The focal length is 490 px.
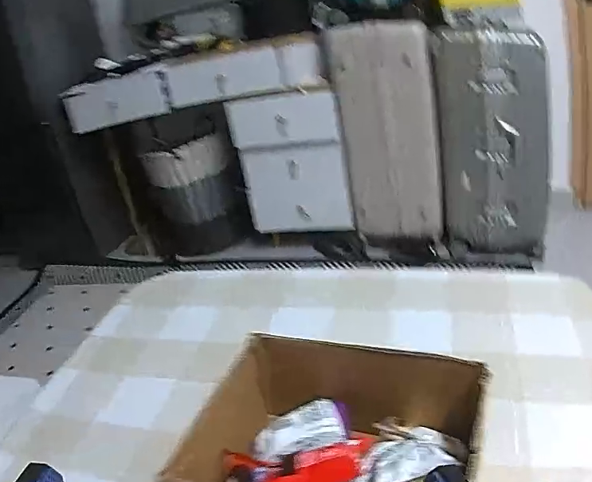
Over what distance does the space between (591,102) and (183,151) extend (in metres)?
1.797

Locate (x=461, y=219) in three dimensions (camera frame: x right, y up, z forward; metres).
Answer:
(0.601, 0.097, 1.724)

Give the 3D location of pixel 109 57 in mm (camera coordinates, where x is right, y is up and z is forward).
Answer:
(-907, 982, 2272)

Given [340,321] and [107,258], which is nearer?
[340,321]

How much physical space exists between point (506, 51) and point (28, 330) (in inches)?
80.95

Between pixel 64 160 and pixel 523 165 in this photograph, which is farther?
pixel 64 160

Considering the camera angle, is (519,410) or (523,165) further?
(523,165)

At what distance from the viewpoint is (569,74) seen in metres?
1.855

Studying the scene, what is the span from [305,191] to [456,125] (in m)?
0.612

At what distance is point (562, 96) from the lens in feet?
6.275

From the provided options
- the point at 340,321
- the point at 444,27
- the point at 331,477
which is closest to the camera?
the point at 331,477

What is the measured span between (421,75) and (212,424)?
1426 mm

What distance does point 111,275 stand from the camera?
2.064 m

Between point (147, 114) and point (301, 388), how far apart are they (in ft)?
5.212

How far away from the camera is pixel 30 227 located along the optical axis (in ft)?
7.471

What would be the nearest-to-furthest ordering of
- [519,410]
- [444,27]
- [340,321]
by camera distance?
1. [519,410]
2. [340,321]
3. [444,27]

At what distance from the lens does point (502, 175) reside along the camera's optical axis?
1600 mm

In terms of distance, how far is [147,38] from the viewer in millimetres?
2111

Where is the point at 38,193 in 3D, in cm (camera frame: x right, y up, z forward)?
(-121.2, 27.4, 212.6)

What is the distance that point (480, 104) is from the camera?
1512 mm

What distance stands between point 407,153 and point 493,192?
33.2cm

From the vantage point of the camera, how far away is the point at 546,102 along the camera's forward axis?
1436 millimetres

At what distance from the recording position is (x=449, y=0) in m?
1.485
